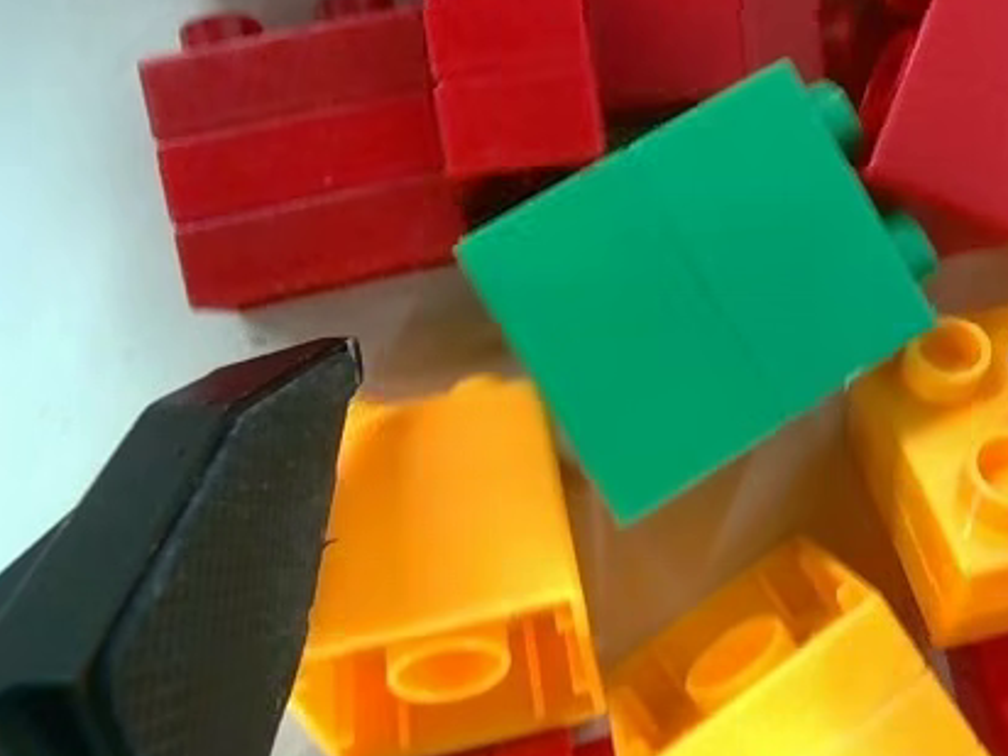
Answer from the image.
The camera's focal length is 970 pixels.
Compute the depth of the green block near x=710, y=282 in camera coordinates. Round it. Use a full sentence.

Along the camera's viewing axis, the green block near x=710, y=282 is 9 cm out.

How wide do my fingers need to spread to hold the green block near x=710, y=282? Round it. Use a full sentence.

The width across the green block near x=710, y=282 works out to 4 cm.

